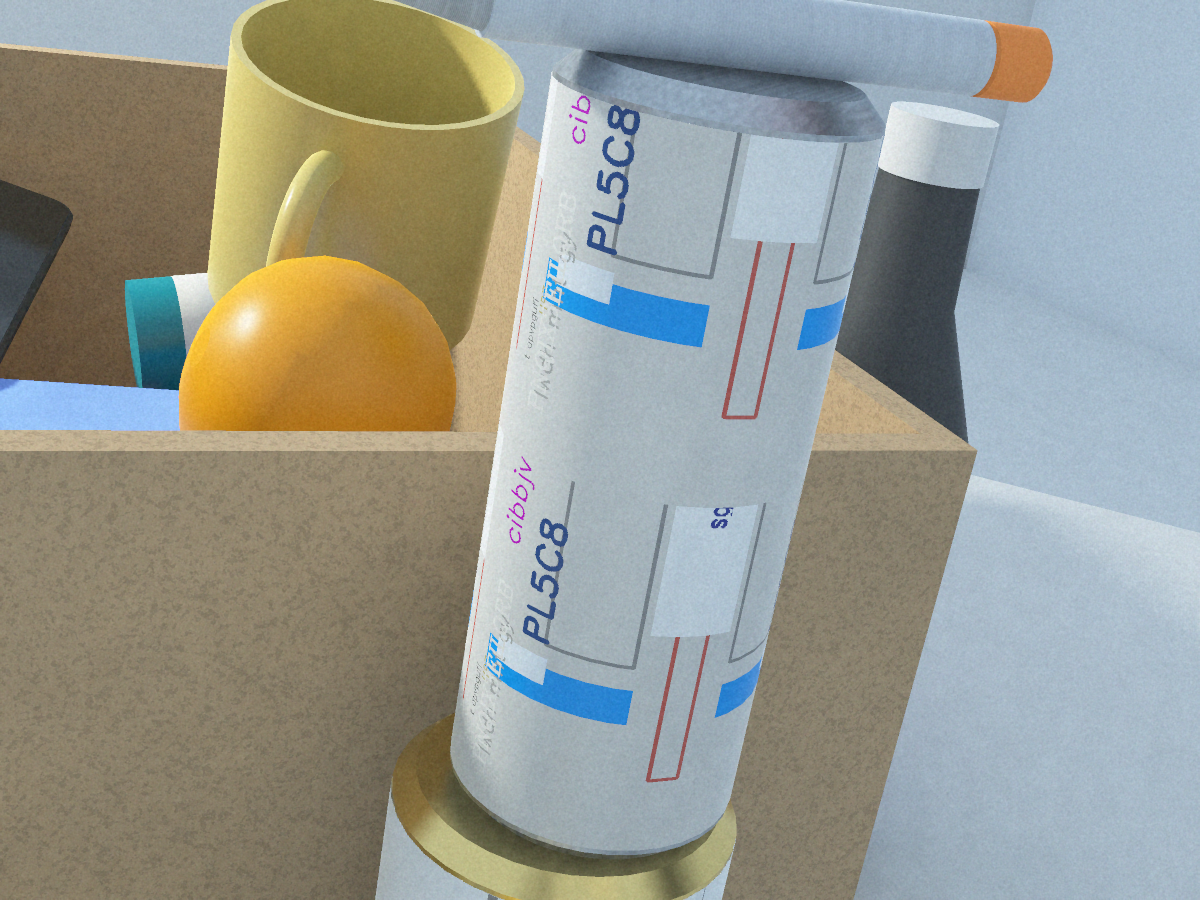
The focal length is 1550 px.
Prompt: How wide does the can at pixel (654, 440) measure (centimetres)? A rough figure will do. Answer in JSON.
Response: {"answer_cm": 5}

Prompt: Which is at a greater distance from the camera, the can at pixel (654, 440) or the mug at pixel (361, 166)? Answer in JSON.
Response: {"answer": "mug"}

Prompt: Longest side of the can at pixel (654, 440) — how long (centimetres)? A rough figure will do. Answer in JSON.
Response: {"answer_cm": 13}

